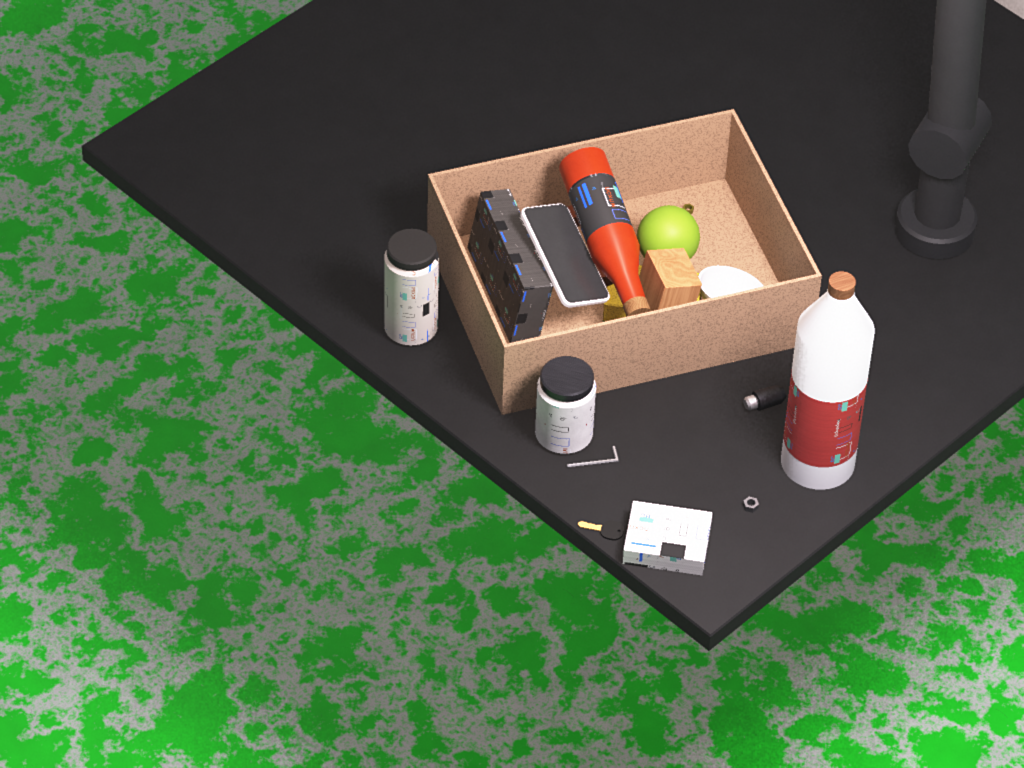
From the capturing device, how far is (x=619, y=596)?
535.2cm

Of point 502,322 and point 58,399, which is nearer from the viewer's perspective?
point 502,322

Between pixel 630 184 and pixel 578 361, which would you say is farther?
pixel 630 184

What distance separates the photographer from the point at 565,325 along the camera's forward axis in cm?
450.5

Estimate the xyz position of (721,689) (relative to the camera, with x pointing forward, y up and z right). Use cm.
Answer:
(524.4, -43.5, 29.8)

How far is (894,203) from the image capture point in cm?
466.5

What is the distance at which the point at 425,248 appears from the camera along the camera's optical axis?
438.6 cm

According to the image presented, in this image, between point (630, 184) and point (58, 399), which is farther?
point (58, 399)

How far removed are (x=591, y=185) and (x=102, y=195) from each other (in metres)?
1.59

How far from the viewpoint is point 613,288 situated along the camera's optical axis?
176.96 inches

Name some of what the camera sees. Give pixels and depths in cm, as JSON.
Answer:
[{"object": "bottle", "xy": [605, 223], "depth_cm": 444.1}, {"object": "block", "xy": [669, 278], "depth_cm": 442.3}]

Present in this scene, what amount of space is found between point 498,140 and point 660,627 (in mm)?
921

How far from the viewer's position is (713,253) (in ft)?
15.07

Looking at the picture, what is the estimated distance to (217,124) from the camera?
472.8cm

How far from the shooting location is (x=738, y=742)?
5.18m

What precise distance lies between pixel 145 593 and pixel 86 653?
5.32 inches

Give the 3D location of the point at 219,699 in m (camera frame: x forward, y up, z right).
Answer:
(5.209, -0.446, -0.414)

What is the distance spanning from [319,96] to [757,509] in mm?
871
